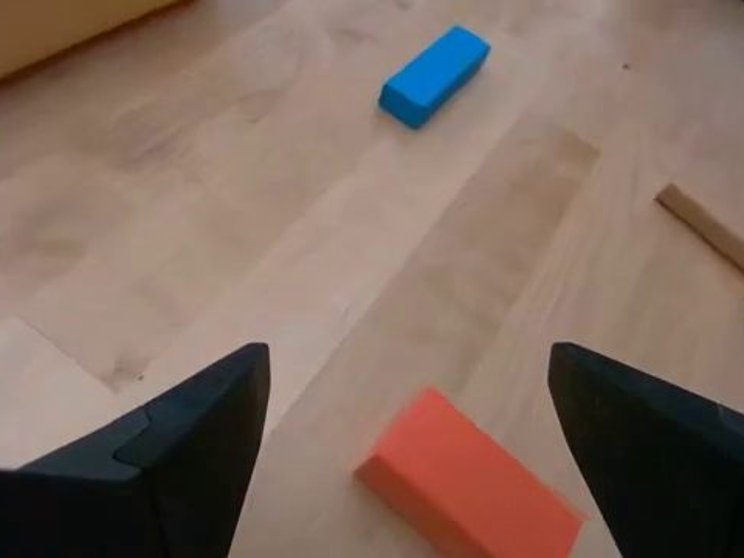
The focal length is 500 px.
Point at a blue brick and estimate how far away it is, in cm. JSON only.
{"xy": [436, 75], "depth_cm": 25.5}
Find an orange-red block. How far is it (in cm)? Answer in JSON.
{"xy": [442, 473], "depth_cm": 14.5}
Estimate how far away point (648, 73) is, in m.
0.33
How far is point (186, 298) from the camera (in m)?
0.18
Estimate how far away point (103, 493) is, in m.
0.05
